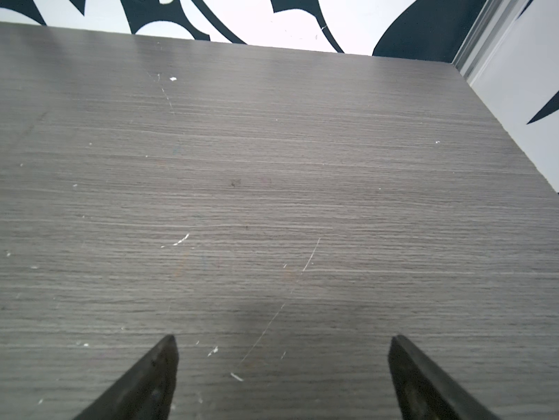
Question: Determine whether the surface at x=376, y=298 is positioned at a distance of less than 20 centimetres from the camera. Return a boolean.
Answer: True

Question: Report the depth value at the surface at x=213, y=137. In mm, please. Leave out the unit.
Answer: 236

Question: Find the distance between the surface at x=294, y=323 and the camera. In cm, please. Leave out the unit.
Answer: 14.3

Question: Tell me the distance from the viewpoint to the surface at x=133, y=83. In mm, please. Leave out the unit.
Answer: 282

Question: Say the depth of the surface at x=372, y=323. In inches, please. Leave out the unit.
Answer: 5.7

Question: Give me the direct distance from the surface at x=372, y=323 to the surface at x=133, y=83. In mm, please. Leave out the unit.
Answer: 337

